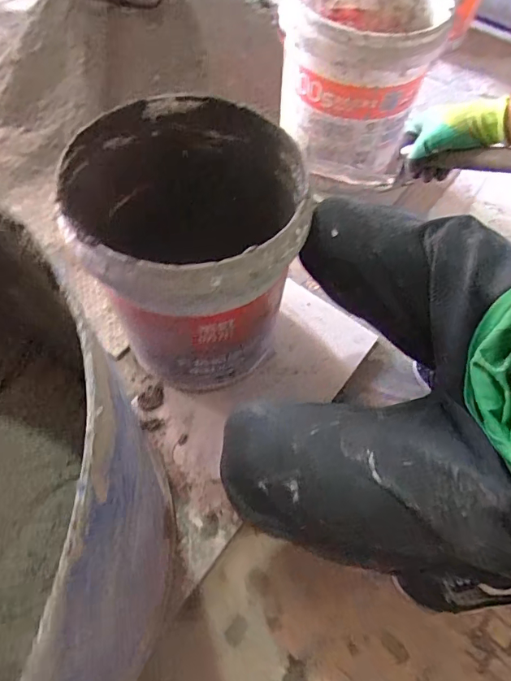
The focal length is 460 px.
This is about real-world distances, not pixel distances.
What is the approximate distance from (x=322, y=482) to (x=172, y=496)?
0.326 meters

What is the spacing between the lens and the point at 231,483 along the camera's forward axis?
479mm

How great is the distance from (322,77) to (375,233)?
0.385m

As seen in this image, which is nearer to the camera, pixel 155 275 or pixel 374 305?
pixel 155 275

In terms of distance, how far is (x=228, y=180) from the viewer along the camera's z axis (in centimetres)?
70.7

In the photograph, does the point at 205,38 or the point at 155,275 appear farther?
the point at 205,38

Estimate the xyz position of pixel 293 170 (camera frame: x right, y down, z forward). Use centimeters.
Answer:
(5.0, -22.1, 59.0)

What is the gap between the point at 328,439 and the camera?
18.65 inches

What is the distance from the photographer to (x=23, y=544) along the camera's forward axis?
515 millimetres

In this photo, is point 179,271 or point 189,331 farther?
point 189,331

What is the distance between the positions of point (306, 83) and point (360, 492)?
2.297 feet

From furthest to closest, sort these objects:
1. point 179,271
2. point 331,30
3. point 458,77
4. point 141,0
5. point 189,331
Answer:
point 458,77 → point 141,0 → point 331,30 → point 189,331 → point 179,271

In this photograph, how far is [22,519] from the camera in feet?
1.724

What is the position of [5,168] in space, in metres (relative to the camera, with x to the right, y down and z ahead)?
(-0.541, -0.373, 0.996)

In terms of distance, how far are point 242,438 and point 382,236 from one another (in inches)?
11.45

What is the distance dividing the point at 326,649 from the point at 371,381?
399mm

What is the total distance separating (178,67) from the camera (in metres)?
1.054

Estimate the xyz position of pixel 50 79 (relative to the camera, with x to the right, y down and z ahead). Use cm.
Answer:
(-45.3, -57.9, 100.5)

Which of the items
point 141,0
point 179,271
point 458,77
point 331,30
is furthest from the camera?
point 458,77

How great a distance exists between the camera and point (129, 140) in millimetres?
623

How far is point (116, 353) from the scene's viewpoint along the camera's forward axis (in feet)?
2.705

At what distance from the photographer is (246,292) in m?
0.529
